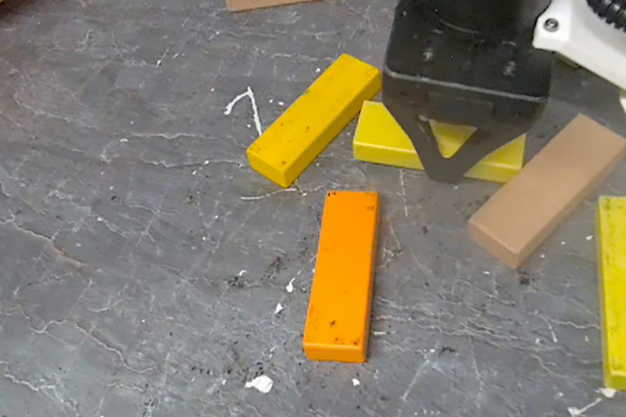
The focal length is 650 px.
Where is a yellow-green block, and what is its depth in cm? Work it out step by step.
Position in the image: (283, 152)
Edge pixels: (262, 174), (369, 65)
Size in the image = √((369 − 262)² + (174 − 65)²) = 153 px
True size ≈ 9.4 cm
Depth = focal length × true size / size in the image = 650 × 9.4 / 153 = 39.9 cm
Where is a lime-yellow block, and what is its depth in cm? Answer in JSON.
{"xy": [380, 143], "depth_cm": 34.8}
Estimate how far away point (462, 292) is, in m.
0.319
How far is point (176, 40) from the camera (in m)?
0.463
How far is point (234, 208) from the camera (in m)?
0.370
